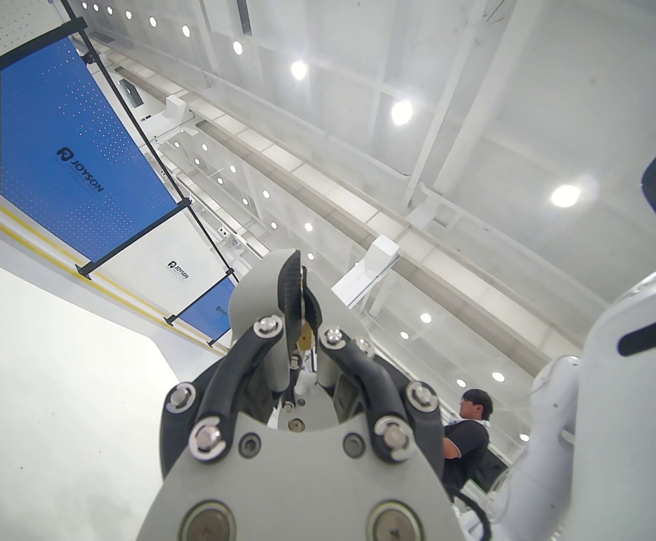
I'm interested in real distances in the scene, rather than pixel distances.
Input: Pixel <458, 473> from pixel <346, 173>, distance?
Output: 5.44 meters
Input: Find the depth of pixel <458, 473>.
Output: 1.20 meters
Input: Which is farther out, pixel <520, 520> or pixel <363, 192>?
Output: Pixel <363, 192>
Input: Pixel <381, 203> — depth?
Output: 5.19 meters
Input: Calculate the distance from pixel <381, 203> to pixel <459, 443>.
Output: 4.68 meters
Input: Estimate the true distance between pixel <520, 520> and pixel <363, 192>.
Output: 5.58 meters
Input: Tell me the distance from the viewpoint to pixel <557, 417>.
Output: 0.39 meters
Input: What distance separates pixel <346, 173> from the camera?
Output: 5.51 meters
